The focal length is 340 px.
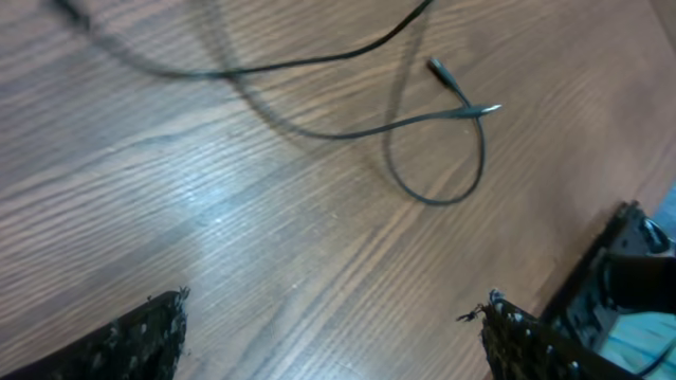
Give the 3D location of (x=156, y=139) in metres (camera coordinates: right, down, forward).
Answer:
(-0.136, -0.038, 0.256)

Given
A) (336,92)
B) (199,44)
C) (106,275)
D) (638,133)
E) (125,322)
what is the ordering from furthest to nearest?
(638,133) → (336,92) → (199,44) → (106,275) → (125,322)

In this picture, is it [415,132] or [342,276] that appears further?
[415,132]

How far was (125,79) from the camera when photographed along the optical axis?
25.3cm

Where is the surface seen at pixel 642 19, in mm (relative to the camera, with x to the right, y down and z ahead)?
(574, -321, 642)

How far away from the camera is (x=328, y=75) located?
0.328 meters

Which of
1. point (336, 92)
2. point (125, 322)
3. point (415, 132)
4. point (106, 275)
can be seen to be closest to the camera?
point (125, 322)

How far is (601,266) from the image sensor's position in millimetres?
418

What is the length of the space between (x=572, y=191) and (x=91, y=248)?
1.776 feet

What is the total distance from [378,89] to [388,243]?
0.510ft

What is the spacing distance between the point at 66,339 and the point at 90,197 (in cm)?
9.1

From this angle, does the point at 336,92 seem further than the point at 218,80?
Yes

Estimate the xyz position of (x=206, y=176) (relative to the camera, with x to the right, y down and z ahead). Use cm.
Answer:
(-10.2, -1.1, 26.7)

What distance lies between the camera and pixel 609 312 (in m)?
0.420

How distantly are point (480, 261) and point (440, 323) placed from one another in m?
0.084

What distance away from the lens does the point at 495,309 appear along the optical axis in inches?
3.53

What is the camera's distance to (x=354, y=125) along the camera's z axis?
13.06 inches

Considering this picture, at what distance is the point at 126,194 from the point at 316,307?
16.9 centimetres

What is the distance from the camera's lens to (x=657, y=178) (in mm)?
571

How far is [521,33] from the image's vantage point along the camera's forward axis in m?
0.471

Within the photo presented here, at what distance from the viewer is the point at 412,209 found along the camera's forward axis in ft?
1.129

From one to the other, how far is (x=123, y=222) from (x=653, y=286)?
49.6cm

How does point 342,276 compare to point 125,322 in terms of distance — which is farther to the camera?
point 342,276
